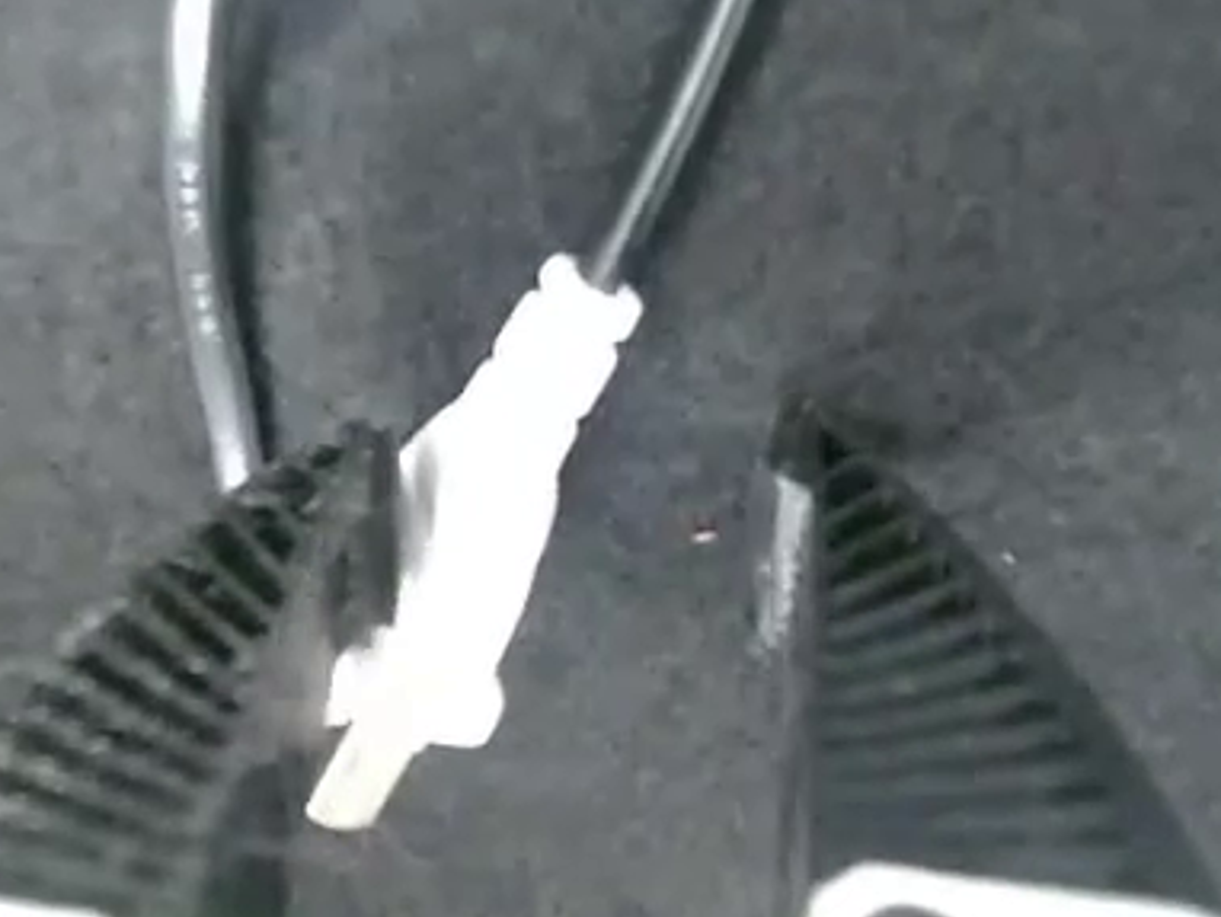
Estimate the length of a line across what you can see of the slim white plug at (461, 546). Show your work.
Real size ≈ 1.3 cm
Opposite edges: (396, 523), (535, 572)
Apparent size = √((535 - 396)² + (572 - 523)²) = 147 px
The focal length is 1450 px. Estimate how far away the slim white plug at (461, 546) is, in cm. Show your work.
Distance = focal length · real size / apparent size = 1450 · 1.3 / 147 = 12.8 cm
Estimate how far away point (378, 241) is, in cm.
12.3
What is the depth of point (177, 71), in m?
0.117
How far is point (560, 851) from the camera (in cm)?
15.0
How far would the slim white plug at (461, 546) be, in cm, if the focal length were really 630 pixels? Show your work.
Distance = focal length · real size / apparent size = 630 · 1.3 / 147 = 5.6 cm
